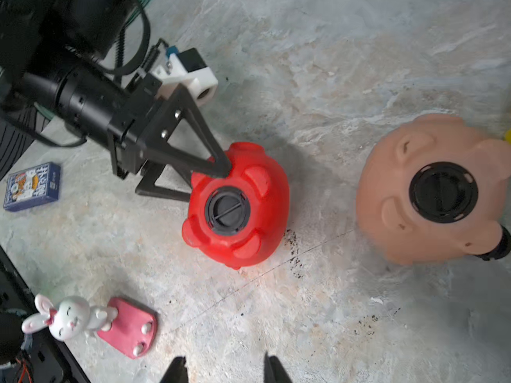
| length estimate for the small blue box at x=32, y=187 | 0.10 m |
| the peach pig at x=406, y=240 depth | 0.21 m |
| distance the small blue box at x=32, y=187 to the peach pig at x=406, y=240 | 0.51 m |
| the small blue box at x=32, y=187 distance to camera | 0.43 m |
